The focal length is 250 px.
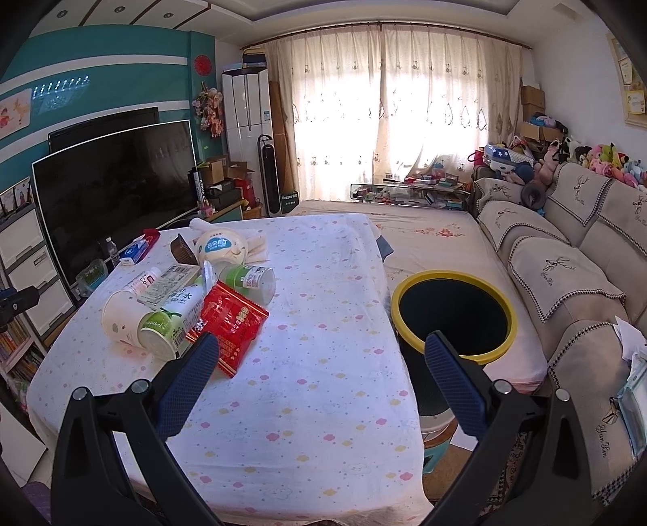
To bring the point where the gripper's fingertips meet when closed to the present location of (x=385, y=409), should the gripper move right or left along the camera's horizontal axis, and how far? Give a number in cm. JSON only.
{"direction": "right", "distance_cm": 5.9}

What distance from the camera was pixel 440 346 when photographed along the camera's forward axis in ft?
0.295

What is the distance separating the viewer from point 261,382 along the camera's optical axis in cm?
23.2

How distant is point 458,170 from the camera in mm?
2349

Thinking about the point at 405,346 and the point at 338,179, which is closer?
the point at 405,346

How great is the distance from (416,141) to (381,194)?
2.477 ft

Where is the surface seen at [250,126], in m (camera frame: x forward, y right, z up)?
(2.310, -0.765, 1.492)

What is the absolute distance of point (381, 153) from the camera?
8.474 ft

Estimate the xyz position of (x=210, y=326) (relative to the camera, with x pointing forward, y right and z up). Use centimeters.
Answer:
(24.1, -11.8, -6.5)

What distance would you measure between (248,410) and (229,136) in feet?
9.012

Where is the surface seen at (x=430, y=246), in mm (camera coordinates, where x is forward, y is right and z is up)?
(1576, 738, 124)

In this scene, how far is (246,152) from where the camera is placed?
7.852 feet

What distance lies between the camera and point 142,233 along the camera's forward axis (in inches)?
60.37

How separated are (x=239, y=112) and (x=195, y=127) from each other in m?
0.500

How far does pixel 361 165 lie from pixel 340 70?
3.905 feet

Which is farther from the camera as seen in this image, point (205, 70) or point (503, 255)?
point (205, 70)

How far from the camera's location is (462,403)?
6.7cm

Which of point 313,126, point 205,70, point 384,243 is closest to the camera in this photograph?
point 384,243

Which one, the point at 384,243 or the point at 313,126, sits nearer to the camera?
the point at 384,243

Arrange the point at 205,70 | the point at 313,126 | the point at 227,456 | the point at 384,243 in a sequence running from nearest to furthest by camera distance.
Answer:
the point at 227,456, the point at 384,243, the point at 205,70, the point at 313,126

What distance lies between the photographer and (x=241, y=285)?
320 mm

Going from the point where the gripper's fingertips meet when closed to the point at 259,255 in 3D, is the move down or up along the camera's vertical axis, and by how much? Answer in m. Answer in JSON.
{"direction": "up", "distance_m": 0.054}

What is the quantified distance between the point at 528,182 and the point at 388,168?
5.192 feet

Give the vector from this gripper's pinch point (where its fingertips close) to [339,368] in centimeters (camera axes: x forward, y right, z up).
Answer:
(11.6, 1.8, -7.2)

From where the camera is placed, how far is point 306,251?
47.6 cm

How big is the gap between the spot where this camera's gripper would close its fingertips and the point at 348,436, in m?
0.124
